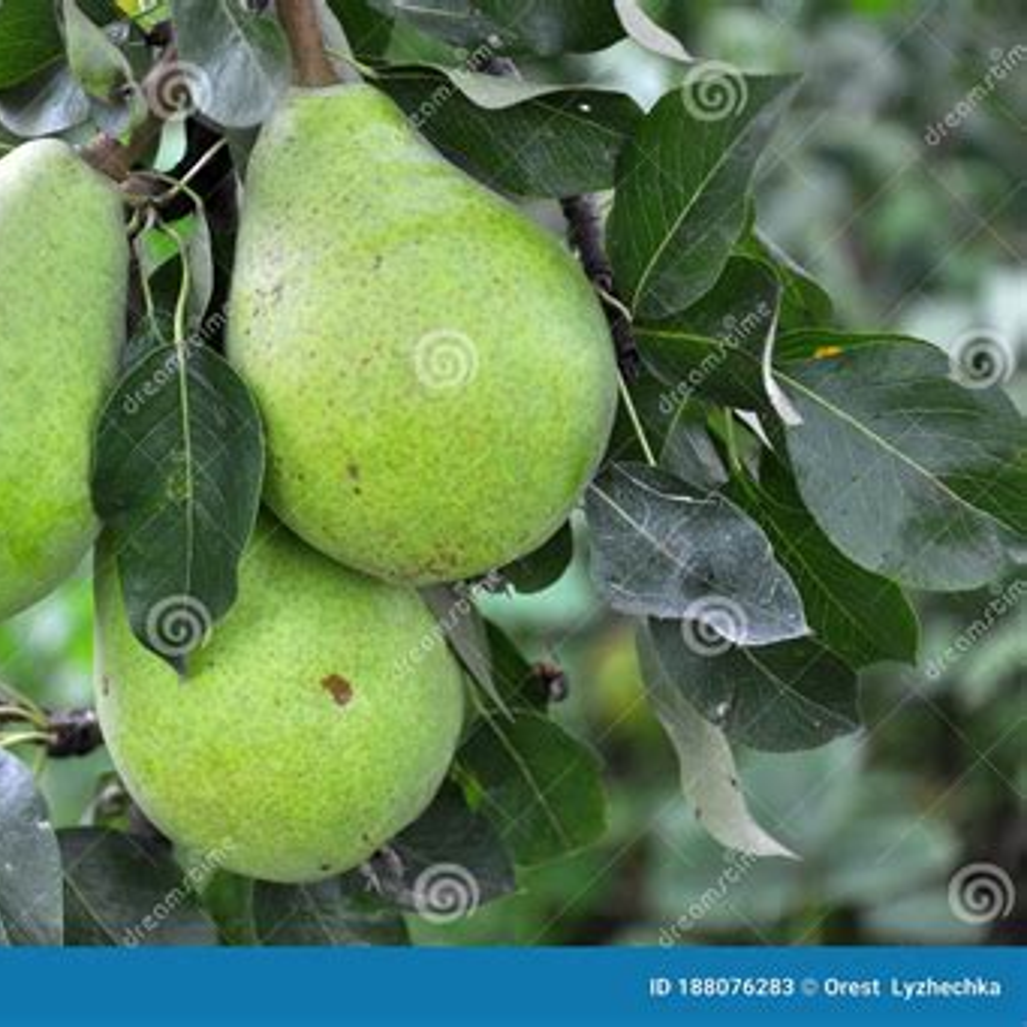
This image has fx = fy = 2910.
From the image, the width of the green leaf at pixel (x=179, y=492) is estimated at 3.3 centimetres.
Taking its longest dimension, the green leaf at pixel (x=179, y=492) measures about 6.4 centimetres.
